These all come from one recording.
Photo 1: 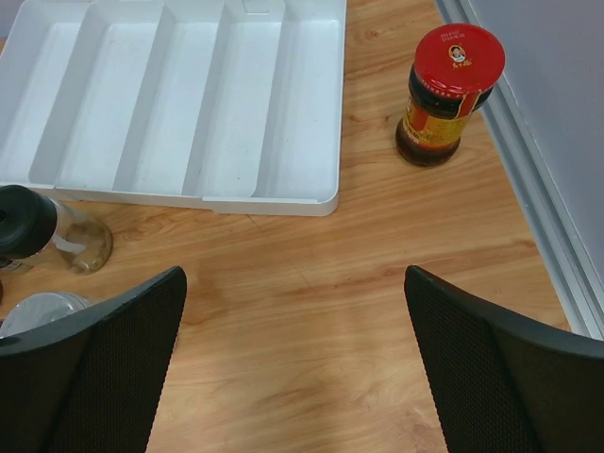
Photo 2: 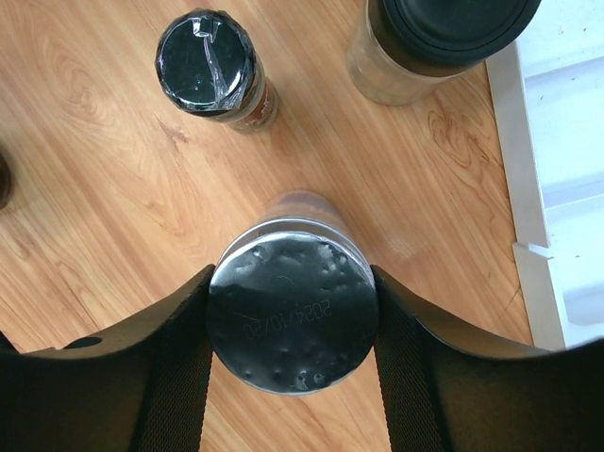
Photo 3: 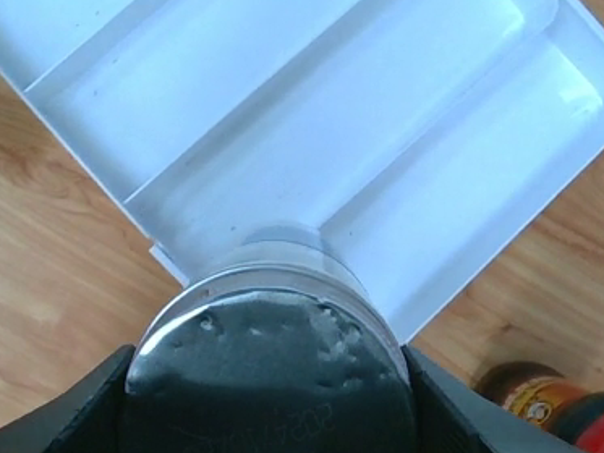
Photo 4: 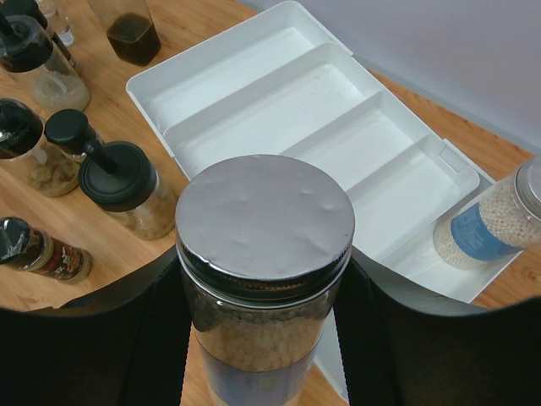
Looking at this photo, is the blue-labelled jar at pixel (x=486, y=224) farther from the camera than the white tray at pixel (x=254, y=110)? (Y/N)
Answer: N
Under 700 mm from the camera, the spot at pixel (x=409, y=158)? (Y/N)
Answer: Y
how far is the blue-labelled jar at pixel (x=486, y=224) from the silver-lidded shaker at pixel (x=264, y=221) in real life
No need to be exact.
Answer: The straight-line distance between the silver-lidded shaker at pixel (x=264, y=221) and the blue-labelled jar at pixel (x=486, y=224) is 259 mm.
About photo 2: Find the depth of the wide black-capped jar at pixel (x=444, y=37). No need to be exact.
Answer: From the lens, the wide black-capped jar at pixel (x=444, y=37) is about 138 mm away.
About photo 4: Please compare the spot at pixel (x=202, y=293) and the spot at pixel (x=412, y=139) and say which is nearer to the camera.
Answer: Between the spot at pixel (x=202, y=293) and the spot at pixel (x=412, y=139), the one that comes first in depth is the spot at pixel (x=202, y=293).
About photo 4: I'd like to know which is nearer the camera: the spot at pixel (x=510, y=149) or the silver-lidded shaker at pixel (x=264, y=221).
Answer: In the depth comparison of the spot at pixel (x=510, y=149) and the silver-lidded shaker at pixel (x=264, y=221), the closer one is the silver-lidded shaker at pixel (x=264, y=221).
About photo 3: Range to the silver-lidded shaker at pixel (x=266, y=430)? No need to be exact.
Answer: The z-distance from the camera to the silver-lidded shaker at pixel (x=266, y=430) is 108 mm.
